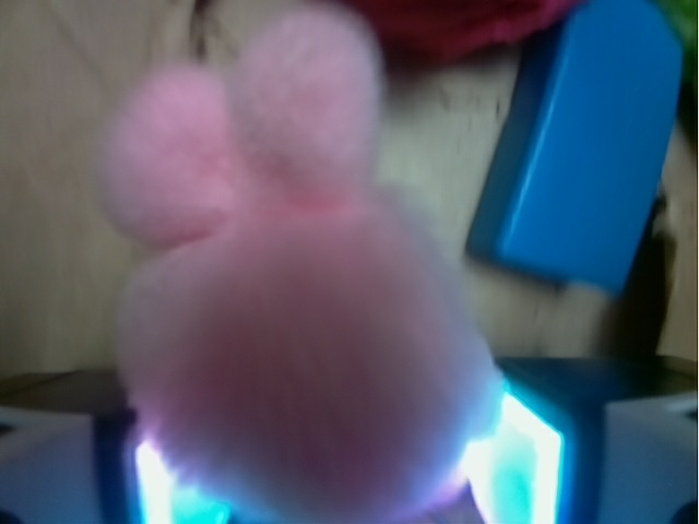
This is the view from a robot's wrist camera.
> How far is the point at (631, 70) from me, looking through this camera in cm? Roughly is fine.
6 centimetres
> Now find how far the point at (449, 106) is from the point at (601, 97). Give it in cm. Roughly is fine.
3 centimetres
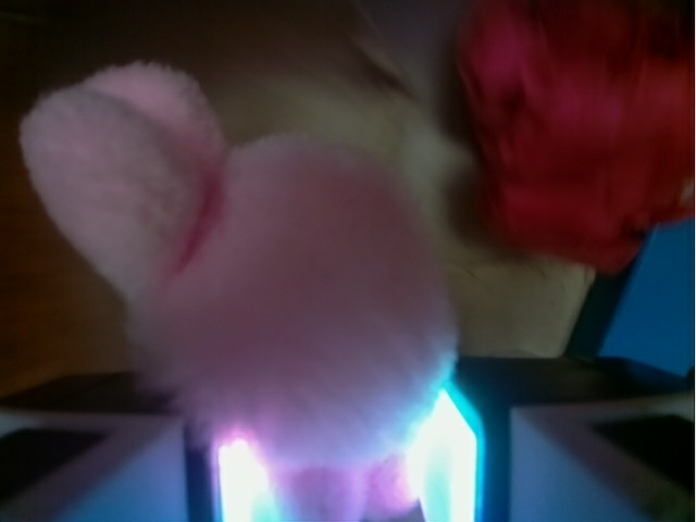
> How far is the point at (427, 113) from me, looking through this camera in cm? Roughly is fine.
8 centimetres
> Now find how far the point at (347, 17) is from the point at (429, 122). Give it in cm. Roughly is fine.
3 centimetres
